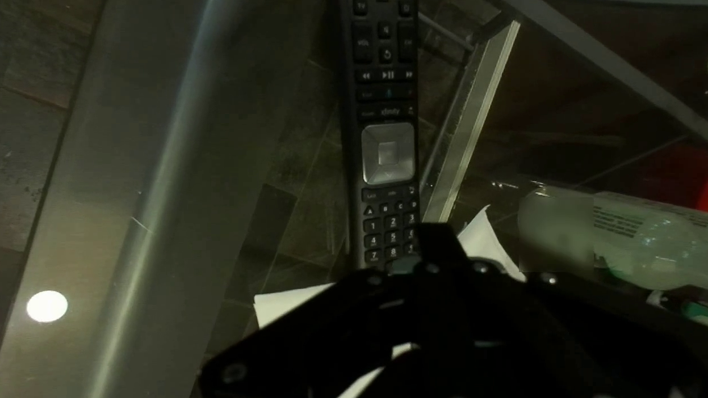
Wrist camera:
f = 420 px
distance from camera to the surface at column 390, row 208 ... 253 millimetres
distance from camera to the surface at column 635, row 66 ... 362 millimetres
distance from camera to the surface at column 81, row 272 ... 217 millimetres
distance from camera to the surface at column 91, row 216 ... 213 millimetres
distance from camera to the surface at column 687, row 102 ... 393 millimetres
distance from camera to the surface at column 138, row 176 ... 217 millimetres
the surface at column 641, row 274 camera distance ... 240 millimetres
